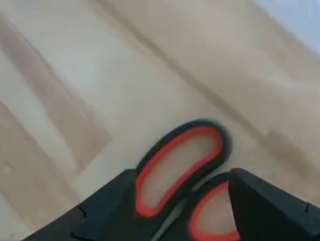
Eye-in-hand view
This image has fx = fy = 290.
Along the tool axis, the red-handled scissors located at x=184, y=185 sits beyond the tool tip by 2.0 in.
